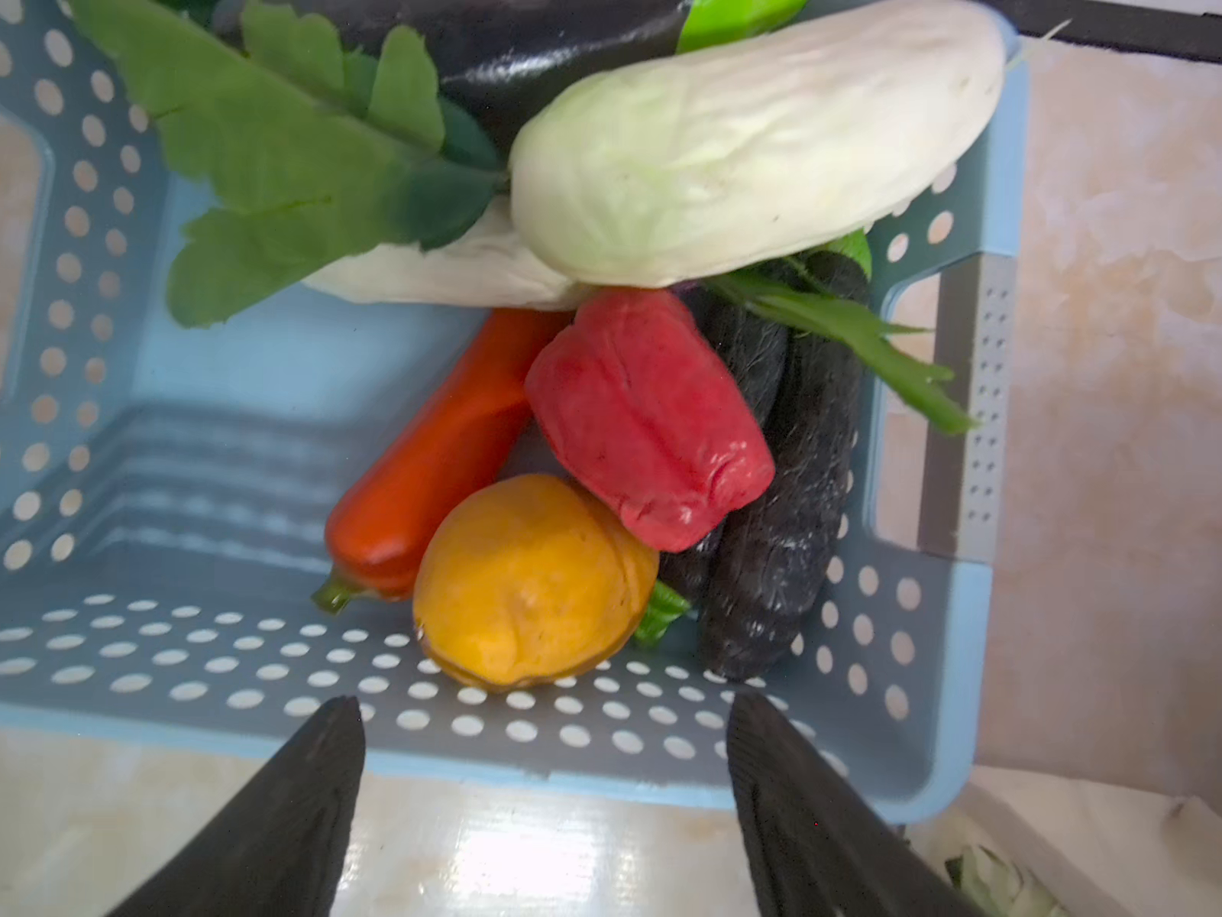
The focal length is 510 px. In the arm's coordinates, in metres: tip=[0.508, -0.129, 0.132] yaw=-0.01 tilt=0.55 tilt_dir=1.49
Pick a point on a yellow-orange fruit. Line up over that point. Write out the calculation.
Yellow-orange fruit: at (532, 579)
Spot straight below the gripper: (529, 652)
Error right in the picture ≈ 0.001 m
Error up in the picture ≈ 0.019 m
Picture right, in the arm's axes = (cos(yaw), sin(yaw)) = (cos(-0.01), sin(-0.01)) = (1.000, -0.010)
Picture up, in the arm's axes = (-sin(yaw), cos(yaw)) = (0.010, 1.000)
Move = error right × picture right + error up × picture up = 0.001 × (1.000, -0.010) + 0.019 × (0.010, 1.000) = (0.001, 0.019) m
New position = tip + move = (0.508, -0.129) + (0.001, 0.019) = (0.509, -0.110) m
Distance to move = √(0.001² + 0.019²) = 0.019 m
Lined up before the move (within 0.02 m)? 0.019 < 0.02, so yes
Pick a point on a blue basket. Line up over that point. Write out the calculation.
Blue basket: at (593, 761)
Spot straight below the gripper: (529, 652)
Error right in the picture ≈ 0.016 m
Error up in the picture ≈ -0.025 m
Picture right, in the arm's axes = (cos(yaw), sin(yaw)) = (cos(-0.01), sin(-0.01)) = (1.000, -0.010)
Picture up, in the arm's axes = (-sin(yaw), cos(yaw)) = (0.010, 1.000)
Move = error right × picture right + error up × picture up = 0.016 × (1.000, -0.010) + (-0.025) × (0.010, 1.000) = (0.016, -0.025) m
New position = tip + move = (0.508, -0.129) + (0.016, -0.025) = (0.524, -0.154) m
Distance to move = √(0.016² + (-0.025)²) = 0.030 m
Lined up before the move (within 0.02 m)? 0.030 ≥ 0.02, so no
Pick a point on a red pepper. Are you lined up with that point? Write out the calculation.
Red pepper: at (648, 420)
Spot straight below the gripper: (529, 652)
Error right in the picture ≈ 0.032 m
Error up in the picture ≈ 0.058 m
Picture right, in the arm's axes = (cos(yaw), sin(yaw)) = (cos(-0.01), sin(-0.01)) = (1.000, -0.010)
Picture up, in the arm's axes = (-sin(yaw), cos(yaw)) = (0.010, 1.000)
Move = error right × picture right + error up × picture up = 0.032 × (1.000, -0.010) + 0.058 × (0.010, 1.000) = (0.033, 0.058) m
New position = tip + move = (0.508, -0.129) + (0.033, 0.058) = (0.541, -0.071) m
Distance to move = √(0.033² + 0.058²) = 0.067 m
Lined up (within 0.02 m)? 0.067 ≥ 0.02, so no
